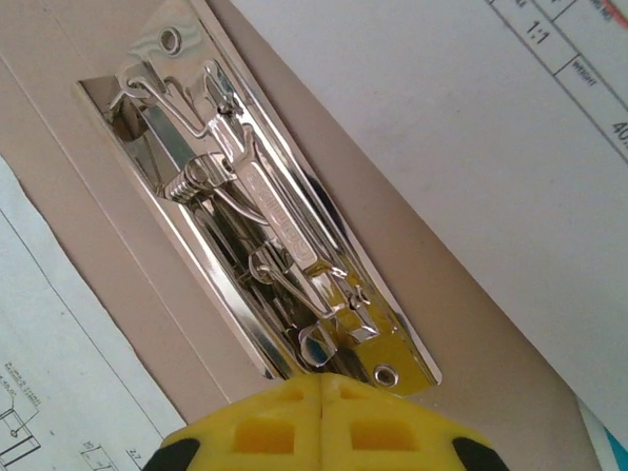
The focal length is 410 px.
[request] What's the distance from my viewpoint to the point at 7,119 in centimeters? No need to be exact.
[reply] 11
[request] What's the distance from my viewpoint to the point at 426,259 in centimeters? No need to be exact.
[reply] 8
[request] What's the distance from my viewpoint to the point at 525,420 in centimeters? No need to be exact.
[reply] 9
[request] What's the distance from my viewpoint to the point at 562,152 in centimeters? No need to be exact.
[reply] 7
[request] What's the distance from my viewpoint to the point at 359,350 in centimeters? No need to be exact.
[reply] 9
